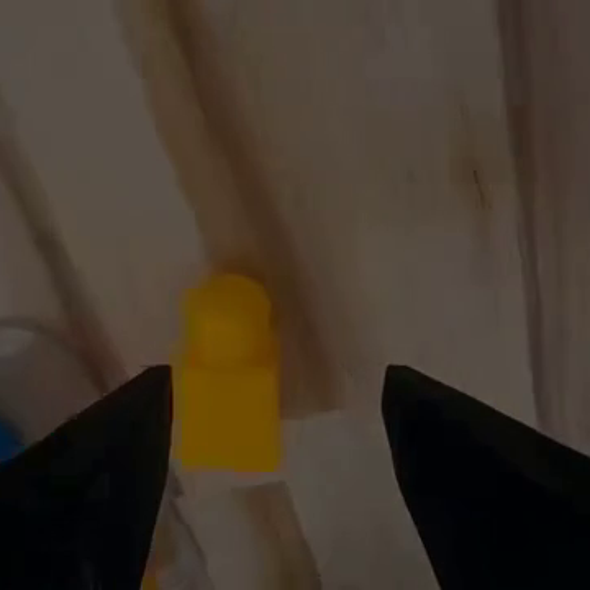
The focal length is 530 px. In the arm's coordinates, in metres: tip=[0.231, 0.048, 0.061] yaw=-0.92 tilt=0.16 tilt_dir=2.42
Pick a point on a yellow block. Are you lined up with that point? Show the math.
Yellow block: pixel (230, 377)
Going straight down, the gripper lands at: (303, 281)
Offset right in the picture ≈ -0.019 m
Offset up in the picture ≈ -0.020 m
Picture right, in the arm's axes = (cos(yaw), sin(yaw)) = (cos(-0.92), sin(-0.92)) = (0.606, -0.796)
Picture up, in the arm's axes = (-sin(yaw), cos(yaw)) = (0.796, 0.606)
Move = offset right × picture right + offset up × picture up = -0.019 × (0.606, -0.796) + (-0.020) × (0.796, 0.606) = (-0.027, 0.003) m
Target = tip + move = (0.231, 0.048) + (-0.027, 0.003) = (0.204, 0.051) m
Distance to move = √((-0.027)² + 0.003²) = 0.027 m
Lined up (within 0.02 m)? 0.027 ≥ 0.02, so no
